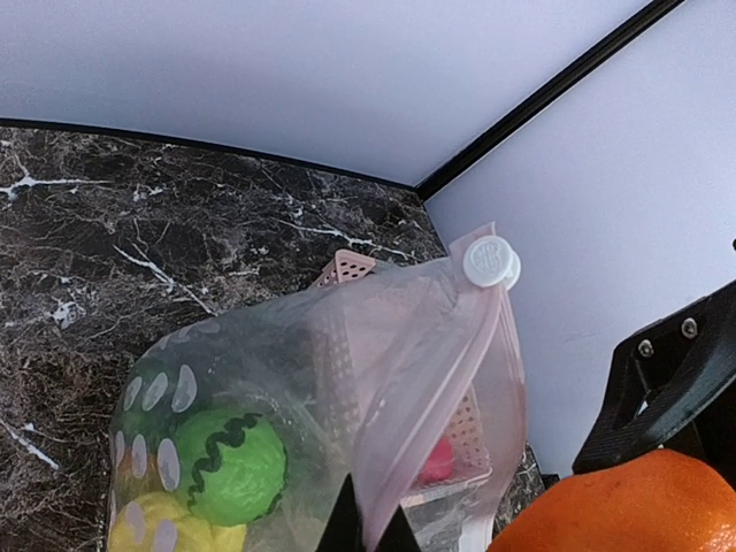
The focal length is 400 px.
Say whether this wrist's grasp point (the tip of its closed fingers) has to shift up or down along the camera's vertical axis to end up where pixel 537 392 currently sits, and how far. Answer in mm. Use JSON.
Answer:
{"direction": "down", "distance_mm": 189}

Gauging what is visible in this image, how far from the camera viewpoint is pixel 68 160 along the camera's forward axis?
1.180ft

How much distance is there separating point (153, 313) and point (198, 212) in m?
0.152

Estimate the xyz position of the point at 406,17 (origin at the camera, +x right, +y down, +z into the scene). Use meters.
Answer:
(0.068, -0.363, 0.467)

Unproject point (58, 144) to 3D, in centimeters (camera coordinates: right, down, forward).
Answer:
(-35.6, -15.8, 35.6)

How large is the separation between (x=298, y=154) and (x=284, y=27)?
0.854 ft

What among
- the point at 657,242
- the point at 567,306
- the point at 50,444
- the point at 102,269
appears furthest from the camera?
the point at 567,306

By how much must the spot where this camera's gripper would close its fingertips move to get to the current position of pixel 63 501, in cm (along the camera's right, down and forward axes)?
(-24.0, 12.7, 12.8)

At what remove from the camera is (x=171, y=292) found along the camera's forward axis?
386 mm

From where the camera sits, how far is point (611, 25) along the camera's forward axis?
56.3cm

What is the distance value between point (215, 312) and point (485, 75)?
23.71 inches

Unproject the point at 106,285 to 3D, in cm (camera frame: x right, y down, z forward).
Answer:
(-25.0, 0.8, 33.9)

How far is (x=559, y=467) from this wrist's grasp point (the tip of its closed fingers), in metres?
0.828

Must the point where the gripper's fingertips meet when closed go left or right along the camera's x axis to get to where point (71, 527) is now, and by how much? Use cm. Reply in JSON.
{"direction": "left", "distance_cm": 23.2}

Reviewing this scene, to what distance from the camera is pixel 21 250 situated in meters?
0.287

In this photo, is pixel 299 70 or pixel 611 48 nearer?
pixel 299 70

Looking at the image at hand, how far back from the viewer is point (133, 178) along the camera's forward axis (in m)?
0.414

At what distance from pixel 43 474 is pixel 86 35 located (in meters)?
0.441

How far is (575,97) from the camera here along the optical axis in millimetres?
678

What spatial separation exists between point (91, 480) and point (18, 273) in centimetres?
20.1

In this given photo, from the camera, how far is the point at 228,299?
16.89 inches

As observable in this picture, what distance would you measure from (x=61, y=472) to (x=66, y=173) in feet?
1.037

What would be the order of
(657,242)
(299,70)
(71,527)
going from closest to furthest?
(71,527) → (299,70) → (657,242)

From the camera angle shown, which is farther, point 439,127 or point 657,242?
point 439,127

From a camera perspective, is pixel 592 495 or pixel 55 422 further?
pixel 55 422

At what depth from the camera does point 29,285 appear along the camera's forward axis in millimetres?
281

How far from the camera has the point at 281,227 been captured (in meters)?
0.541
